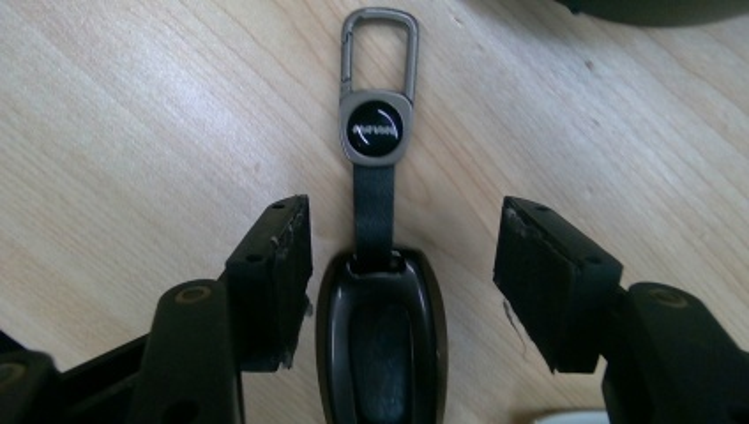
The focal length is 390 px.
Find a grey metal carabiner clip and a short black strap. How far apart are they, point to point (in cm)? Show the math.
Grey metal carabiner clip: at (375, 110), depth: about 10.6 cm
Short black strap: at (373, 179), depth: about 11.1 cm
Offset in the image plane: about 1.9 cm
Depth offset = 11.1 - 10.6 = 0.5 cm
Distance = sqrt(offset in the image plane^2 + depth offset^2) = sqrt(1.9^2 + 0.5^2) = 2.0 cm
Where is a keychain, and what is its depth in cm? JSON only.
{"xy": [380, 310], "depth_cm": 9.8}
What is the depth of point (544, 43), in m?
0.11
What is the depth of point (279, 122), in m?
0.12
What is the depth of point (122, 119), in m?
0.12
